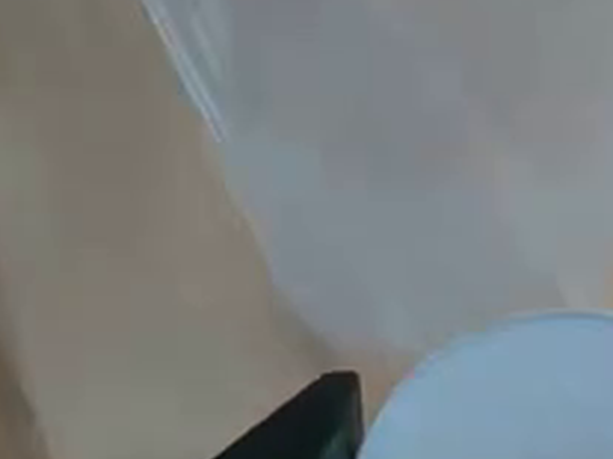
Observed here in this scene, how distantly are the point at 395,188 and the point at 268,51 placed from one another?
7.0cm

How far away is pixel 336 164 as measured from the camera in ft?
0.925

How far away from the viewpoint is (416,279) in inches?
10.00

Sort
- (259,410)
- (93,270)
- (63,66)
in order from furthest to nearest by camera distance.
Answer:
1. (63,66)
2. (93,270)
3. (259,410)

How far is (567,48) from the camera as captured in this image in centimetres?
30.1

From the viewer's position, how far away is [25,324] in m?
0.261

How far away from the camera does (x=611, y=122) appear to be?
0.918 feet

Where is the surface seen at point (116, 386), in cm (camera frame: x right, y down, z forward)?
(-4.5, 3.9, 24.7)

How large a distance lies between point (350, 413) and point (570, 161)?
19.5 cm

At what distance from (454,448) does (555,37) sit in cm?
23.6

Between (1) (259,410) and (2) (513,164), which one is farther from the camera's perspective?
(2) (513,164)

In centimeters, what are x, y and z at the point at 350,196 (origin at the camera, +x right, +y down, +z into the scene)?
(1.4, -0.9, 27.4)

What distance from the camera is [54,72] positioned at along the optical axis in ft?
1.042

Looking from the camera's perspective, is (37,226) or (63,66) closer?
(37,226)

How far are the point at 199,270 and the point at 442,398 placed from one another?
6.80 inches

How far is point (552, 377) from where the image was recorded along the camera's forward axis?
0.316ft

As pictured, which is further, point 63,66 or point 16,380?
point 63,66

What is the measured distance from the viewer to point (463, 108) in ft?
0.954

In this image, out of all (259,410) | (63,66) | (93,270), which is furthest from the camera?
(63,66)

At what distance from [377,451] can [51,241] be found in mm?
197

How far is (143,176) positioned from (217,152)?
0.022m

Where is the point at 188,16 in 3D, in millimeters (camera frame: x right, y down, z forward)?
(-37, -70, 328)

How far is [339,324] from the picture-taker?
249 mm
